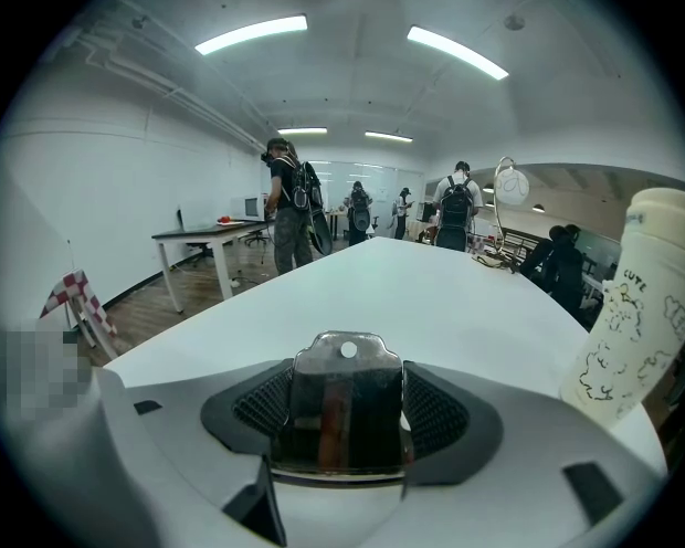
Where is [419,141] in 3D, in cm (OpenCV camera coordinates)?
(235.7, -412.8, 405.8)

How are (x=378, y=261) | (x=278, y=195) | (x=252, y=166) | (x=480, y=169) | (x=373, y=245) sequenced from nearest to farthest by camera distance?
(x=378, y=261) < (x=373, y=245) < (x=278, y=195) < (x=480, y=169) < (x=252, y=166)

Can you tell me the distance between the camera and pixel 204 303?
1.456 meters

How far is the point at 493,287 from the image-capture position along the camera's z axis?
29.2 centimetres

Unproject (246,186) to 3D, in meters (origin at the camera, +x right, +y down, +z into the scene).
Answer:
(-2.739, -2.517, 4.057)

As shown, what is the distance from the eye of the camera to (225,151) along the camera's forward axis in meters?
2.957

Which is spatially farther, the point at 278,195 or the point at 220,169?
the point at 220,169

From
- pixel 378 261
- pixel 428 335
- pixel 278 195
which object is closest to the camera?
pixel 428 335

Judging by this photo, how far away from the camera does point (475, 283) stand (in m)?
0.311

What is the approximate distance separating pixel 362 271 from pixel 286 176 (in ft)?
4.432

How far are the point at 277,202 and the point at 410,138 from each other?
4.102 meters

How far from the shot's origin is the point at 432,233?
12.372 feet

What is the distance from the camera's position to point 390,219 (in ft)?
16.992

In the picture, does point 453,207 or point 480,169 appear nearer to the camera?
point 453,207

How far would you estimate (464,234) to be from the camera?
1.421m

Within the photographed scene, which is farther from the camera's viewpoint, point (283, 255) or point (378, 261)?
point (283, 255)

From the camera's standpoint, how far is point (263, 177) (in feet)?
14.932

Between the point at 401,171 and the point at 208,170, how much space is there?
516.3 centimetres

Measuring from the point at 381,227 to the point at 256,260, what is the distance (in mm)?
4008

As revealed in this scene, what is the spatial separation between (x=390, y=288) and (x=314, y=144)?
5.684 metres

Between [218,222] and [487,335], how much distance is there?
1.747 meters

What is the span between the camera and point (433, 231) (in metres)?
3.700

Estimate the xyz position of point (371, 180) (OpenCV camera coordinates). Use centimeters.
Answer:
(90.2, -292.5, 472.8)
